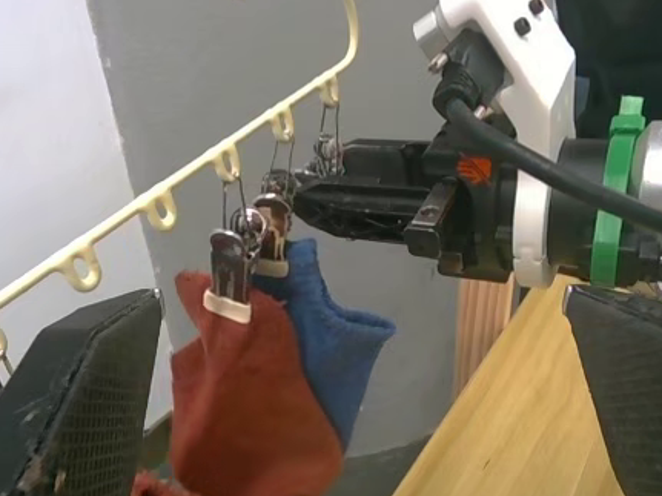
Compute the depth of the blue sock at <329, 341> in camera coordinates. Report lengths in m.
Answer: 0.248 m
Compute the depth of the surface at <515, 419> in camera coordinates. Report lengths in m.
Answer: 0.427 m
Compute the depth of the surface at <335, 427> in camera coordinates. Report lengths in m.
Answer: 0.283 m
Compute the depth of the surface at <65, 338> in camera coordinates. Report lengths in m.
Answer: 0.077 m
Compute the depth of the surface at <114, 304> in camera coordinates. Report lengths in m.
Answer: 0.093 m
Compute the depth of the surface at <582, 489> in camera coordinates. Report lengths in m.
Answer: 0.374 m
